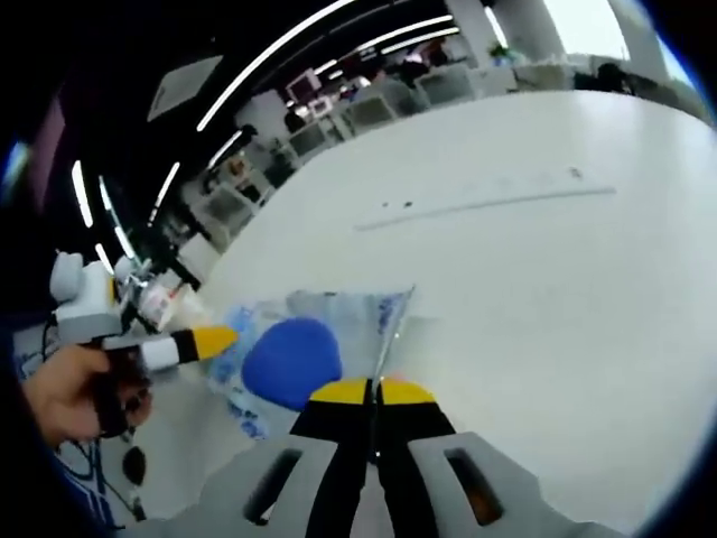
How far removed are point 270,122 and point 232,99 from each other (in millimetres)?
1100

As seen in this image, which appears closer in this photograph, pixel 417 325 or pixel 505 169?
pixel 417 325

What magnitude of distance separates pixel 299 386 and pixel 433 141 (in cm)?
43.6

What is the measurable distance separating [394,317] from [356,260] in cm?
10.6

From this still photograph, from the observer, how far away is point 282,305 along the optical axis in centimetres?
22.1

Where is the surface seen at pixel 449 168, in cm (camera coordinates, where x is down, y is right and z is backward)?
(-13.8, 10.5, -28.0)

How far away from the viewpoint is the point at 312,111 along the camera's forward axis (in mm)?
2706

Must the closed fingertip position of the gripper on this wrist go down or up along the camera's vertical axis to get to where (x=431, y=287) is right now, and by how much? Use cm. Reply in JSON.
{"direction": "up", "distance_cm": 4.5}

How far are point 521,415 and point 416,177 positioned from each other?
29.7 cm

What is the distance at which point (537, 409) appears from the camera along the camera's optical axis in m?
0.082

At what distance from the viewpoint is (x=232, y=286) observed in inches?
14.20

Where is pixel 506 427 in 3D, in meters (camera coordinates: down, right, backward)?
(0.076, 0.068, -0.084)

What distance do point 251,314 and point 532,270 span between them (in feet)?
0.869

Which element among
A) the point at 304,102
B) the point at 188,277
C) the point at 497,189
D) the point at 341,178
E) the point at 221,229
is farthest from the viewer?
the point at 304,102

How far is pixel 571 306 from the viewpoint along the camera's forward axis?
104 millimetres

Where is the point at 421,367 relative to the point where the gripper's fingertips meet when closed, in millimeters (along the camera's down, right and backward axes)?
(1, 20, -4)

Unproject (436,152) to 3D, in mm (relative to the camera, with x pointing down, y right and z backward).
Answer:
(-193, 106, -336)

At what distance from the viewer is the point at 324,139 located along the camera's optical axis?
225.3 cm

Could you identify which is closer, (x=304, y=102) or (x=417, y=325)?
(x=417, y=325)

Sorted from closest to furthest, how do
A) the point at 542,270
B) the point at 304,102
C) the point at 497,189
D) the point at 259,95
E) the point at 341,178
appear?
the point at 542,270, the point at 497,189, the point at 341,178, the point at 304,102, the point at 259,95

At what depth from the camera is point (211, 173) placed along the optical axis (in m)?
3.919

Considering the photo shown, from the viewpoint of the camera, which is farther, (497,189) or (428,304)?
(497,189)

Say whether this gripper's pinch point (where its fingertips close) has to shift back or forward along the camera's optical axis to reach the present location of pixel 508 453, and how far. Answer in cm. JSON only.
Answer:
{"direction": "back", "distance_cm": 5.3}

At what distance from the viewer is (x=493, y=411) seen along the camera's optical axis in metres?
0.094

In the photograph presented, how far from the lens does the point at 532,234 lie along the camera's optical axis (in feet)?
0.502

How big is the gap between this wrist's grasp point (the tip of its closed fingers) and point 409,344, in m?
0.026

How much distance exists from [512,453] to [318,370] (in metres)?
0.118
